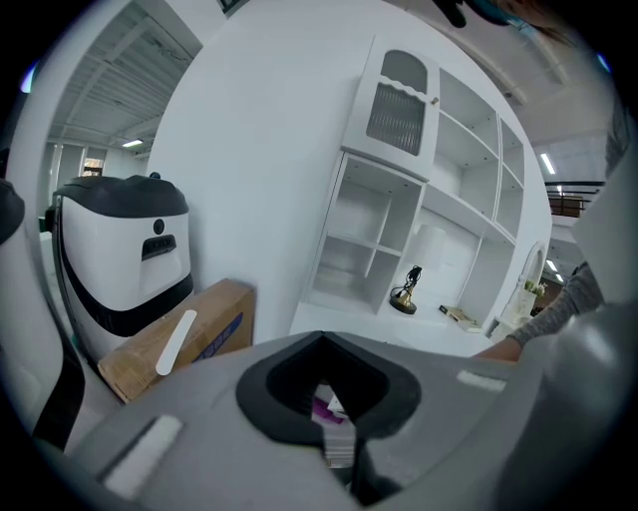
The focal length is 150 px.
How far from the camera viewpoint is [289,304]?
0.780 metres

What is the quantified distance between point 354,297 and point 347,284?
0.381ft

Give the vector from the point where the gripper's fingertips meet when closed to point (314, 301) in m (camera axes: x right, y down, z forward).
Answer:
(-0.031, 0.102, 0.395)

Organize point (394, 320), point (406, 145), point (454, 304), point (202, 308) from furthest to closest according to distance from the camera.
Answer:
point (454, 304)
point (394, 320)
point (202, 308)
point (406, 145)

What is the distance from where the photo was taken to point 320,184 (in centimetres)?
63.1

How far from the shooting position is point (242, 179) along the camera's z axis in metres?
0.629

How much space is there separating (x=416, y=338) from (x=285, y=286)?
0.618 metres

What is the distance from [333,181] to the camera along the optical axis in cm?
40.9

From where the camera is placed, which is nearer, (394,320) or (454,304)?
(394,320)

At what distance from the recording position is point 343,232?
68.0 centimetres

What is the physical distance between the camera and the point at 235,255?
720 millimetres

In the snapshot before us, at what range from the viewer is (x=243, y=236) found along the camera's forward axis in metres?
0.696

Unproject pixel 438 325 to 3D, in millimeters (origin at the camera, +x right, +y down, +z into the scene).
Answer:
(527, 312, 544)

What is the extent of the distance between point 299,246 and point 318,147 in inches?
18.31

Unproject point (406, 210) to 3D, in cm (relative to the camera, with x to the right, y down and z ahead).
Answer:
(30.2, -16.7, 48.2)

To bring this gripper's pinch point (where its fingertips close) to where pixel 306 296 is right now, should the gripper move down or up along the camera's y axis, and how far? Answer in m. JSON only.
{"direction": "down", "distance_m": 0.081}

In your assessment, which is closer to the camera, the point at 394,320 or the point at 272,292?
the point at 394,320

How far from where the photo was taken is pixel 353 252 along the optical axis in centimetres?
70.2

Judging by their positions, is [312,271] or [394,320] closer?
[312,271]

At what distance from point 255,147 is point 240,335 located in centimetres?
87.2

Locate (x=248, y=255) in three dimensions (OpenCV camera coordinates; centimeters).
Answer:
(-36.7, -0.9, 71.8)

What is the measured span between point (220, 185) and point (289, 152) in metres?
0.383

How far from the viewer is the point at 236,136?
0.578 metres

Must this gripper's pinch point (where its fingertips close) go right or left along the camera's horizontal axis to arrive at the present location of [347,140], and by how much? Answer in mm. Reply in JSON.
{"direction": "right", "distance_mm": 66}

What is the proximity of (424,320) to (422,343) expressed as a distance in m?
0.179

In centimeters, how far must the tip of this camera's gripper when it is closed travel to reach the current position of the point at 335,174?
41.8

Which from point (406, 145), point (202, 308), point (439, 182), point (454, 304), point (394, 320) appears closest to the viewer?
point (406, 145)
